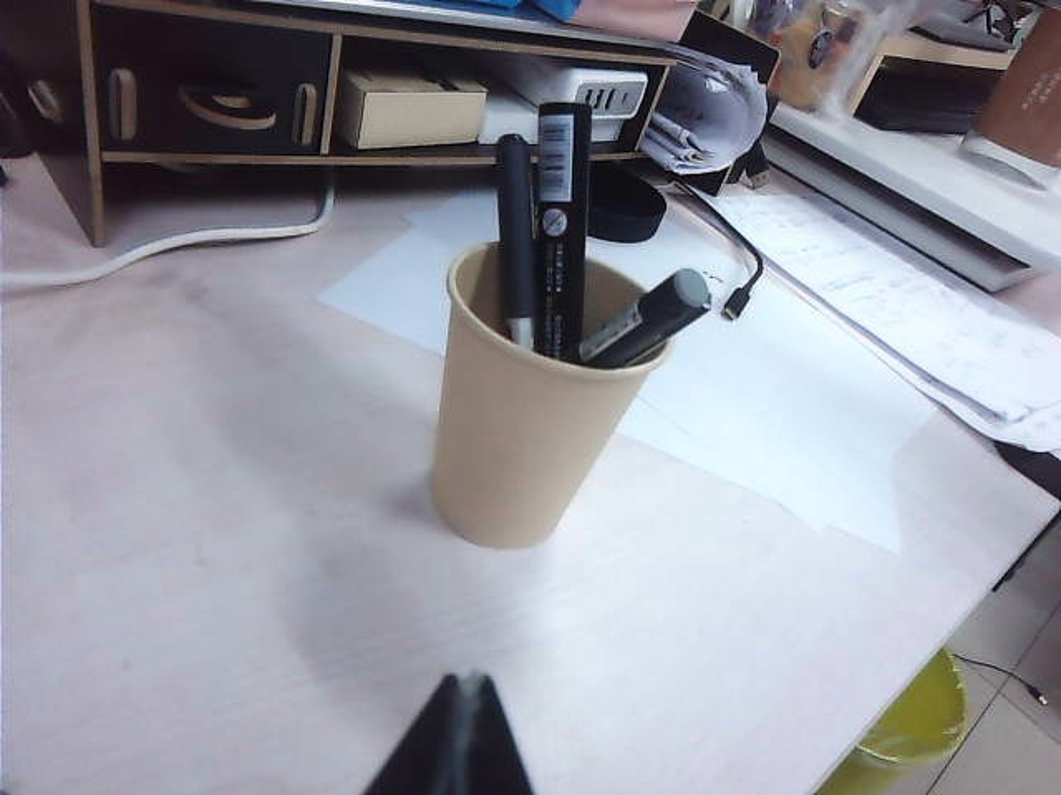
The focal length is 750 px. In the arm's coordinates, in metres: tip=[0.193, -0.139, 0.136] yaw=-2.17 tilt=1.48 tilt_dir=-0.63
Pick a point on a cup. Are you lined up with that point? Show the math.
Cup: at (528, 421)
Spot straight below the gripper: below the image
Offset right in the image ≈ 0.016 m
Offset up in the image ≈ 0.122 m
Image right, in the arm's axes = (cos(yaw), sin(yaw)) = (cos(-2.17), sin(-2.17)) = (-0.564, -0.826)
Image up, in the arm's axes = (-sin(yaw), cos(yaw)) = (0.826, -0.564)
Move = offset right × image right + offset up × image up = 0.016 × (-0.564, -0.826) + 0.122 × (0.826, -0.564) = (0.092, -0.082) m
Target = tip + move = (0.193, -0.139) + (0.092, -0.082) = (0.285, -0.221) m
Distance to move = √(0.092² + (-0.082)²) = 0.123 m
Lined up (within 0.02 m)? 0.123 ≥ 0.02, so no
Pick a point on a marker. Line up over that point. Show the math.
Marker: at (680, 298)
Spot straight below the gripper: below the image
Offset right in the image ≈ 0.045 m
Offset up in the image ≈ 0.124 m
Image right, in the arm's axes = (cos(yaw), sin(yaw)) = (cos(-2.17), sin(-2.17)) = (-0.564, -0.826)
Image up, in the arm's axes = (-sin(yaw), cos(yaw)) = (0.826, -0.564)
Move = offset right × image right + offset up × image up = 0.045 × (-0.564, -0.826) + 0.124 × (0.826, -0.564) = (0.077, -0.107) m
Target = tip + move = (0.193, -0.139) + (0.077, -0.107) = (0.270, -0.246) m
Distance to move = √(0.077² + (-0.107)²) = 0.132 m
Lined up before the move (within 0.02 m)? 0.132 ≥ 0.02, so no
